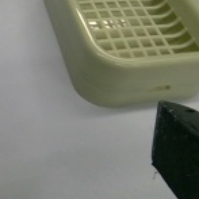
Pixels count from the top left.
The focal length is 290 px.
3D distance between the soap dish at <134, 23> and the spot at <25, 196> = 5.4 inches
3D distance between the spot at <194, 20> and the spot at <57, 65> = 3.5 inches
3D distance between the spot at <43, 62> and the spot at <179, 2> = 3.9 inches
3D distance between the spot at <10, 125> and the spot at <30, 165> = 1.0 inches
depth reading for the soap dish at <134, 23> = 8.3 inches
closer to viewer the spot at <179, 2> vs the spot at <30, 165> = the spot at <30, 165>
